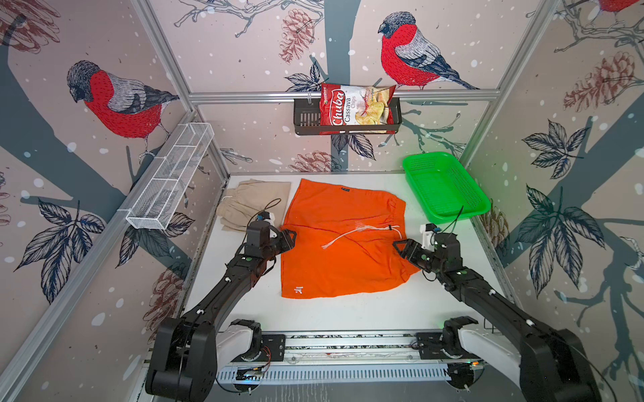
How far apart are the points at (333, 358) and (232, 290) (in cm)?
41.9
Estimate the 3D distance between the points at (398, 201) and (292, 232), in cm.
51.3
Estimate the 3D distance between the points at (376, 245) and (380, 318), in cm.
25.6
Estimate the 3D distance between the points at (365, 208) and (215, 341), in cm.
77.7
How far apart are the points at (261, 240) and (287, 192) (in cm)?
48.7
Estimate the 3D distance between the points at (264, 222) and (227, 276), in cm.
18.4
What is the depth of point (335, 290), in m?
0.846
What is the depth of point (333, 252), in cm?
94.4
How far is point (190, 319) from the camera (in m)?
0.435
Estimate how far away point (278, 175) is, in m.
1.263
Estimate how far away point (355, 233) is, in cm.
98.6
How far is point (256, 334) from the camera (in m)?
0.666
